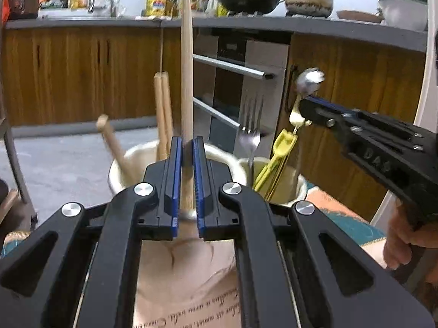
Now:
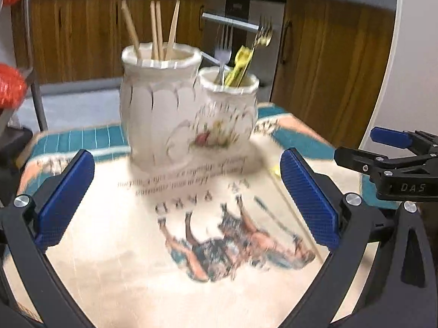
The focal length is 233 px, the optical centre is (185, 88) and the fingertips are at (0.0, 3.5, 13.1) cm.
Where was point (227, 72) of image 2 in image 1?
[259, 163]
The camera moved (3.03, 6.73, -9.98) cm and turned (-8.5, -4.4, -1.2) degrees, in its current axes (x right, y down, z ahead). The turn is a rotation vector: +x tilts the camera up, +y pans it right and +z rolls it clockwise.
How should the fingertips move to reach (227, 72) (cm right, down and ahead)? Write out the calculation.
Same point in image 1: (259, 163)
Lens distortion: too large to triangulate
Depth by eye ≈ 31.7 cm
Right of the camera = (x - centre x) × depth / focal length = (227 - 185) × 31.7 / 233 = 5.7 cm
Down from the camera = (y - centre y) × depth / focal length = (72 - 88) × 31.7 / 233 = -2.2 cm
Offset = (right, down, depth) - fingertips = (5.7, -2.2, 31.7) - (0.0, 3.5, 13.1) = (5.7, -5.7, 18.6) cm
Would the fingertips close on that exact spot? no
